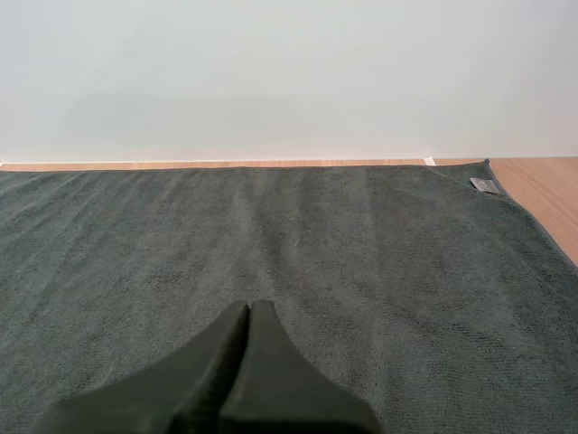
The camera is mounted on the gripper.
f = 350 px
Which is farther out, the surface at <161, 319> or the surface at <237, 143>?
The surface at <237, 143> is further away.
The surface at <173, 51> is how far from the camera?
Somewhere near 402 millimetres.
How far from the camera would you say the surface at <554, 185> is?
Somewhere near 410 millimetres.
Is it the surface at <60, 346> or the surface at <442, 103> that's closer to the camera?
That's the surface at <60, 346>.
